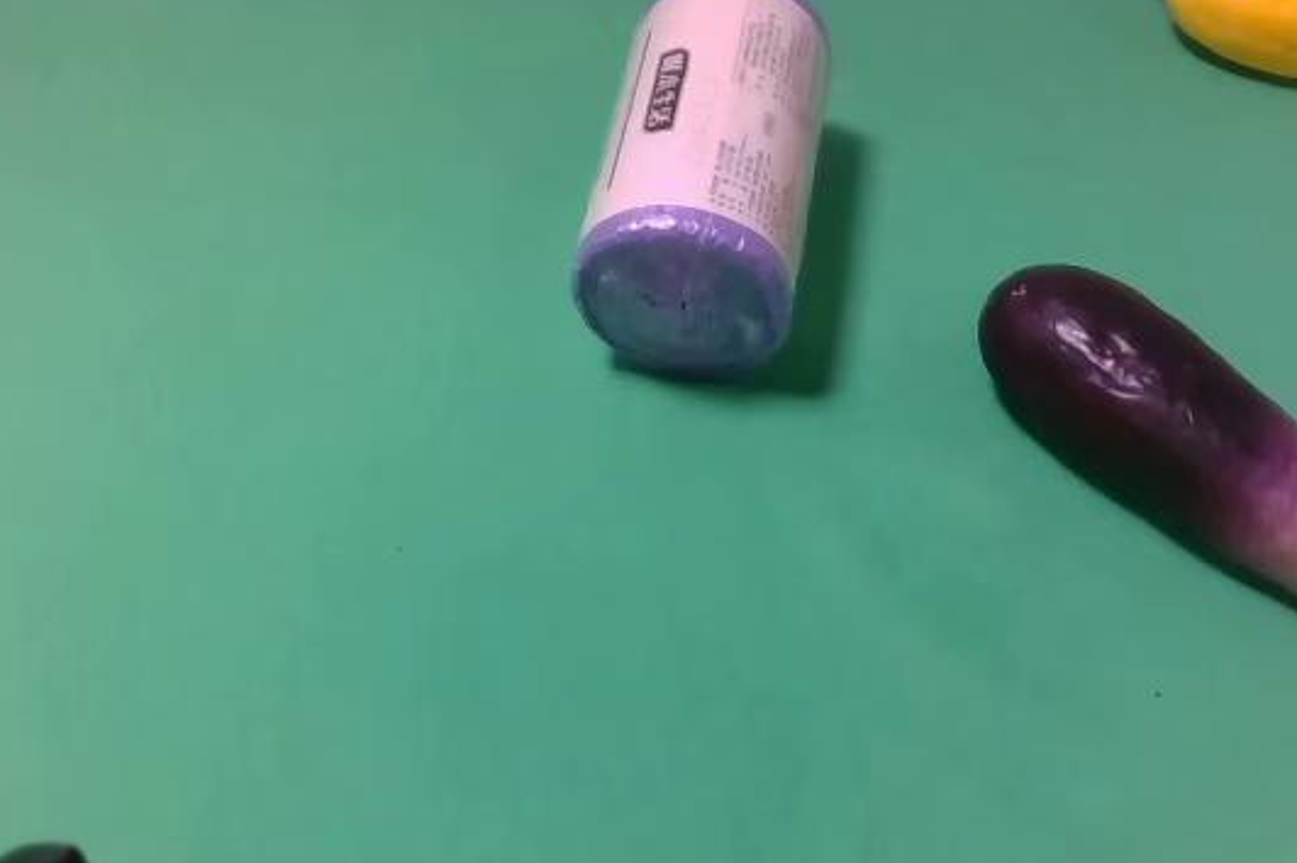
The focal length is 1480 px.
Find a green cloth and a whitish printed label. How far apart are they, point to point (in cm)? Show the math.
Green cloth: at (564, 752), depth ≈ 38.2 cm
Whitish printed label: at (715, 130), depth ≈ 41.5 cm
Difference across the image ≈ 17.4 cm
Depth difference = 41.5 - 38.2 = 3.3 cm
Total distance = √(difference across the image² + depth difference²) = √(17.4² + 3.3²) = 17.7 cm
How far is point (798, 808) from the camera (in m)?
0.37
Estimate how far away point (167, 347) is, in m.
0.46
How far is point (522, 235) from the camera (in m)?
0.48
